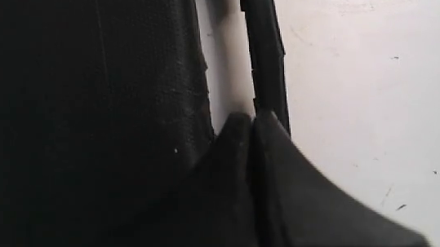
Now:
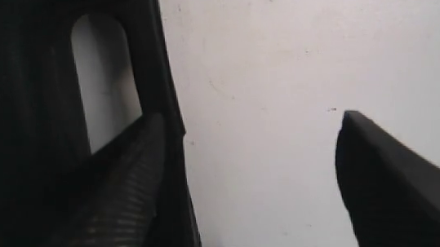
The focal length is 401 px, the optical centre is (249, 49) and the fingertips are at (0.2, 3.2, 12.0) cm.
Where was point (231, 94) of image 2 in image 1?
[309, 41]
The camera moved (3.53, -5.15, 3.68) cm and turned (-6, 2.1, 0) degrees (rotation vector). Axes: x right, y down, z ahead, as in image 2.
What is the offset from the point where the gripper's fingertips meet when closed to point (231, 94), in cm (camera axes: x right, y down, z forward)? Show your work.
Same point in image 1: (309, 41)
Lens distortion: small
Without the rotation = (309, 41) rotated by (6, -2.1, 0) degrees = (294, -1)
Disparity in y = -1 - 94 = -95 px
Pixels from centre = -1 - 49 = -50 px
Depth = (focal length * move down - pixels from centre * move ahead) / disparity = (401 * (-5.15) - (-50) * 3.68) / (-95) = (-2065.15 - (-184)) / (-95) = -1881.15 / (-95) = 19.8 cm
Right of the camera = (x - centre x) * depth / focal length = (231 - 249) * 19.8 / 401 = -0.9 cm
Down from the camera = (y - centre y) * depth / focal length = (94 - 49) * 19.8 / 401 = 2.2 cm
Offset = (right, down, depth) - fingertips = (-0.9, 2.2, 19.8) - (0.2, 3.2, 12.0) = (-1.1, -1.0, 7.8) cm
Is that point where the fingertips would close? no
